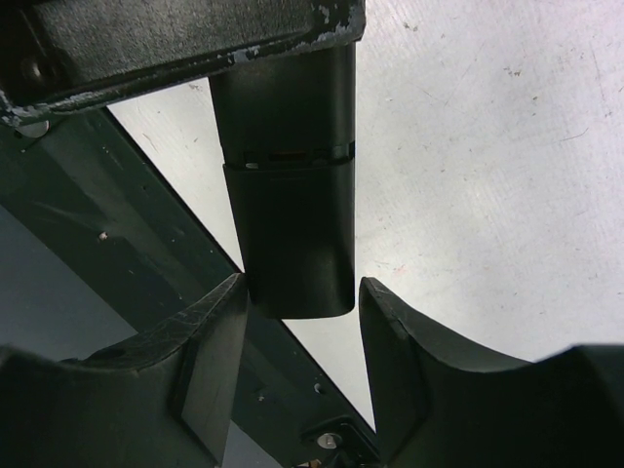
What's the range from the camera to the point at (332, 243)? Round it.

about 13cm

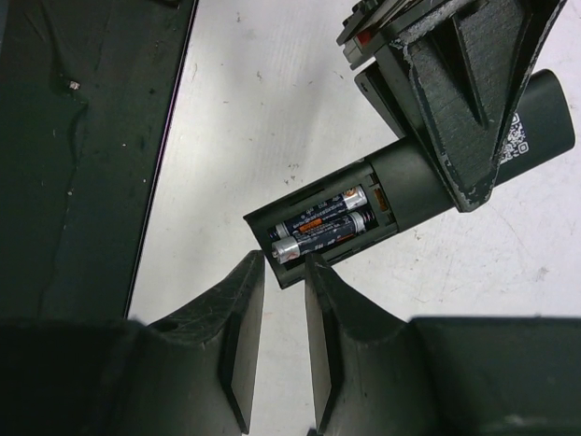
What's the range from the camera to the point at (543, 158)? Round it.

about 16cm

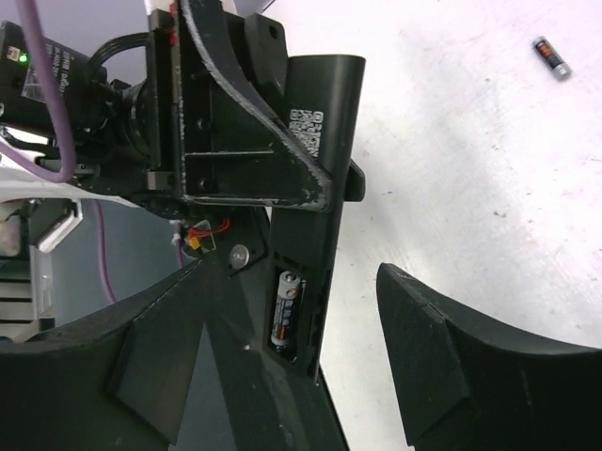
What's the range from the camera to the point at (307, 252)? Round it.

about 17cm

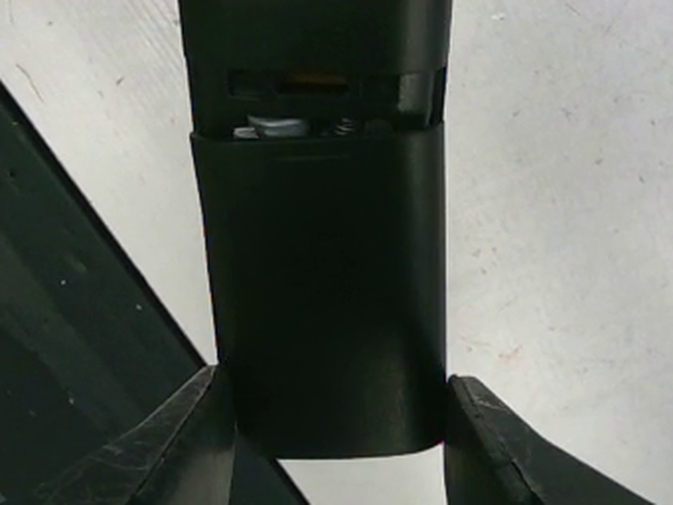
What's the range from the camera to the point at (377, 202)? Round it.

about 13cm

